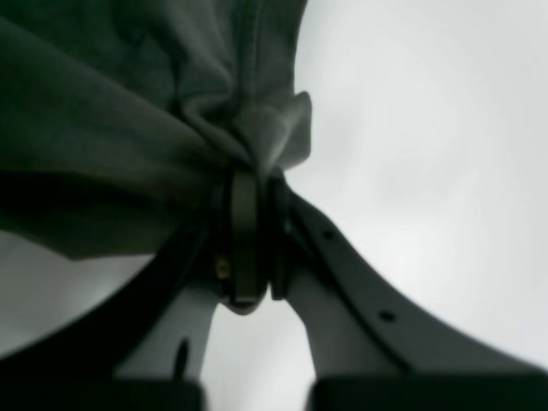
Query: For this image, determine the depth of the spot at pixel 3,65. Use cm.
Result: That's 11.6 cm.
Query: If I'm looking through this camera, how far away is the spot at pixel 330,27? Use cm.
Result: Its depth is about 16.0 cm.
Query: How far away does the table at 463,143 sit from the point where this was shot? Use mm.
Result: The camera is 185 mm from the table at 463,143.
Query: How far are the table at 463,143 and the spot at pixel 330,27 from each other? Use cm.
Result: roughly 10.0 cm
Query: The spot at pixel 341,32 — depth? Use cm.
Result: Maybe 16.2 cm.
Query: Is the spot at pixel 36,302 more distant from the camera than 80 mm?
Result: yes
